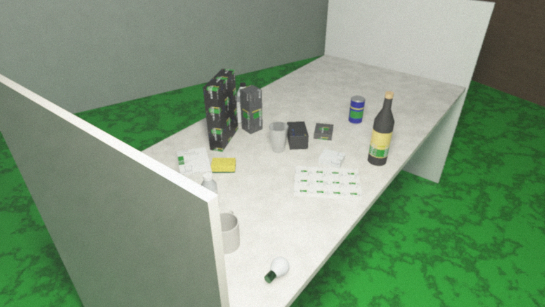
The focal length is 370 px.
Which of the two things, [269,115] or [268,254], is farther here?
[269,115]

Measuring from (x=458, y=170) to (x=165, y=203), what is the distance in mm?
2474

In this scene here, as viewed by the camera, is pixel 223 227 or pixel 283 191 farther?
pixel 283 191

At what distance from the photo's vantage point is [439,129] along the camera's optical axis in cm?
233.1

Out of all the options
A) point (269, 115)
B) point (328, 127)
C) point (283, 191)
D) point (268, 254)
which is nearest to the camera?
point (268, 254)

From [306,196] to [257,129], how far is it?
19.62 inches

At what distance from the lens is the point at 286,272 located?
40.80 inches

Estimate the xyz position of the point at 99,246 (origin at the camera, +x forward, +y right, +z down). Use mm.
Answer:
(1022, -476, 255)

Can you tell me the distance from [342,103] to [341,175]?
64.4 centimetres

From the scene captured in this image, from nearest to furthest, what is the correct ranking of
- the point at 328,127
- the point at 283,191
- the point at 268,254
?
the point at 268,254
the point at 283,191
the point at 328,127

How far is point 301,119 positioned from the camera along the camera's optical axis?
1.82 m

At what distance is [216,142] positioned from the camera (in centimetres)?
156.0

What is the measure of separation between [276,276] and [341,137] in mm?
826

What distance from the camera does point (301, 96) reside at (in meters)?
2.03

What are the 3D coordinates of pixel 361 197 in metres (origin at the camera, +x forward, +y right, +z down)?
(1.321, 0.314, 0.155)

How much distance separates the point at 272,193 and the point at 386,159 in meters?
0.49

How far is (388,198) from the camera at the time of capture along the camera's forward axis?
237.2cm

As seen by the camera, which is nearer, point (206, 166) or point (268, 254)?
point (268, 254)

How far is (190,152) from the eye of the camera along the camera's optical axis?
1.52m

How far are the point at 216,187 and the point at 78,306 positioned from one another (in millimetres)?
1066

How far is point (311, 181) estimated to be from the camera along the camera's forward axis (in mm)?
1392

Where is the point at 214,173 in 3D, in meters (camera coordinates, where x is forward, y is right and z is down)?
(1.460, -0.229, 0.077)

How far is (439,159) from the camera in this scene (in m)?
2.42
